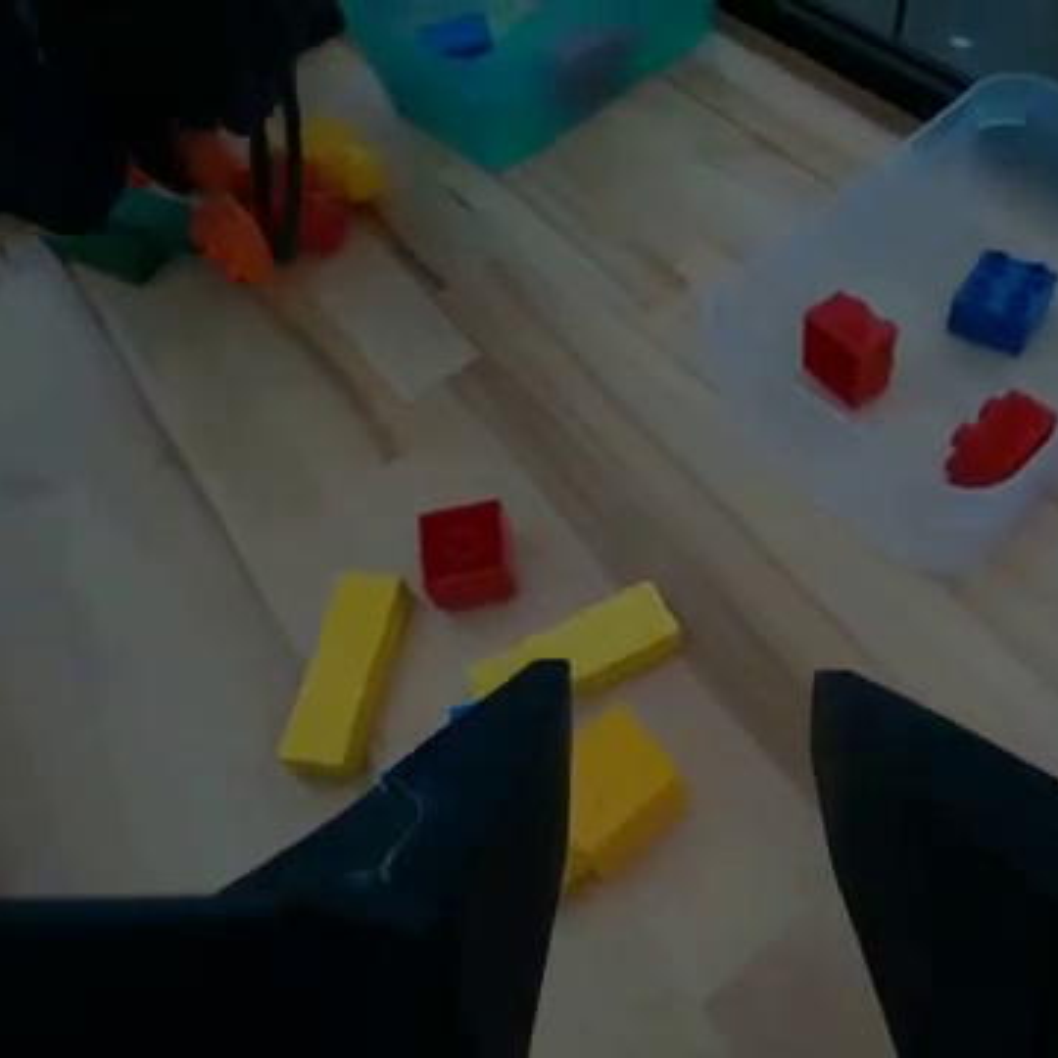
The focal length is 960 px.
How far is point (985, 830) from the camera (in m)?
0.068
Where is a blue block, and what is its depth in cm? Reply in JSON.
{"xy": [1003, 298], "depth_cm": 38.2}
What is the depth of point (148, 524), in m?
0.409
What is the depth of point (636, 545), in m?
0.368
